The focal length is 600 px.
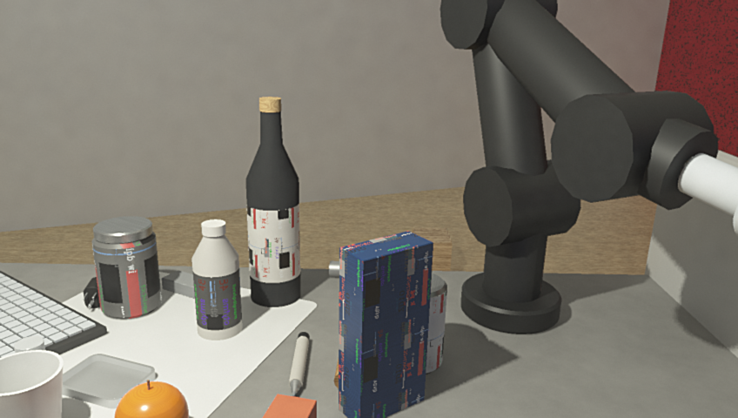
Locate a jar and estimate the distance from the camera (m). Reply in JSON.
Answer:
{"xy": [126, 266], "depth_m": 0.809}

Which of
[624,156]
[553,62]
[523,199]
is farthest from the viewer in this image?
[523,199]

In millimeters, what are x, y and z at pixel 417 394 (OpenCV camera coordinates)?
(54, 208, 667)

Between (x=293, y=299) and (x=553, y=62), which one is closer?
(x=553, y=62)

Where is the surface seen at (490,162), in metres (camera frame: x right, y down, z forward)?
(0.167, -0.064, 0.819)

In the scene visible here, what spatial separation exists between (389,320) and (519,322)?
278 mm

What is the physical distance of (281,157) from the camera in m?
0.831

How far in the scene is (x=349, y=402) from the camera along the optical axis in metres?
0.635

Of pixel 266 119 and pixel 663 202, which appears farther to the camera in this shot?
pixel 266 119

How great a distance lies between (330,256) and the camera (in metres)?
2.742

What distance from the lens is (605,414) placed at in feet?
2.164

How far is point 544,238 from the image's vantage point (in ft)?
2.697

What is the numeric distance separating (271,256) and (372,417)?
305 millimetres

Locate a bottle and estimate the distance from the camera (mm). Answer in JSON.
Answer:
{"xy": [273, 215], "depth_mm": 835}

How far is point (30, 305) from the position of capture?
2.734 feet

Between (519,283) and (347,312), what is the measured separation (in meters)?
0.320

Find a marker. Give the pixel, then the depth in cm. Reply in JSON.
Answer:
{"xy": [298, 362], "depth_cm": 71.6}

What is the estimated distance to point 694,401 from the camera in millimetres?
686

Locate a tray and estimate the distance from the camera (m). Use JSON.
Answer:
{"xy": [104, 379], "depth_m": 0.694}

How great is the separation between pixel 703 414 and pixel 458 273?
0.429m

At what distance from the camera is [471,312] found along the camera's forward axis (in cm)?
85.0
